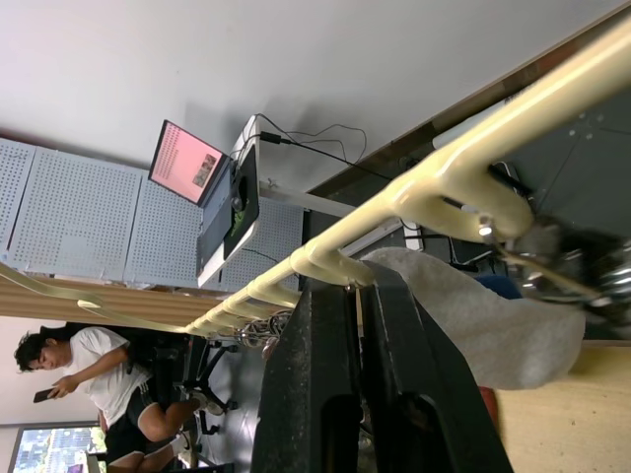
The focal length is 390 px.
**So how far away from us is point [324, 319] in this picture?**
7.2 cm

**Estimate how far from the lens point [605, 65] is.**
4.3 cm

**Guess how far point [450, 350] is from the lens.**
6.8 cm

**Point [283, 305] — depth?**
11.8 cm

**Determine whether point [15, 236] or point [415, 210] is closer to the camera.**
Point [415, 210]

